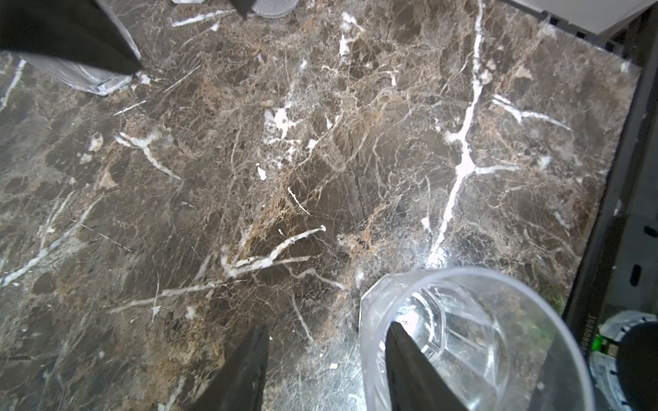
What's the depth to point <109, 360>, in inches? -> 6.6 in.
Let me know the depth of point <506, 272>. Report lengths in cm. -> 17.8 cm.
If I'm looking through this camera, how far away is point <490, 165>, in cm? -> 19.3 cm.
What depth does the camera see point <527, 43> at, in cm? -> 21.5 cm.
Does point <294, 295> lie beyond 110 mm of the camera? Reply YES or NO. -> YES.
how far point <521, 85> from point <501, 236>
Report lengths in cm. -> 13.1 cm.
